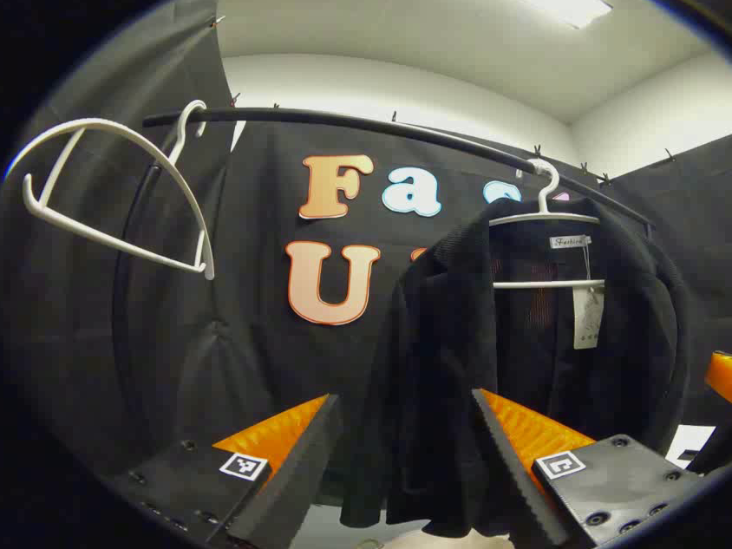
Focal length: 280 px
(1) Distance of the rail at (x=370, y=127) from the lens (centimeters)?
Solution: It's 24.9 centimeters away.
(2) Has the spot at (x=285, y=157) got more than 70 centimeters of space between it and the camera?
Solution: Yes
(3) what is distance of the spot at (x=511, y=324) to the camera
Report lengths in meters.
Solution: 0.296 meters from the camera.
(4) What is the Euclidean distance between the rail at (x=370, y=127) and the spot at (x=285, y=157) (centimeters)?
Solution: ~80.0 centimeters
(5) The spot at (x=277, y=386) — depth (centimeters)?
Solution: The spot at (x=277, y=386) sits about 87.0 centimeters away.
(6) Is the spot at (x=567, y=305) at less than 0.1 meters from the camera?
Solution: No
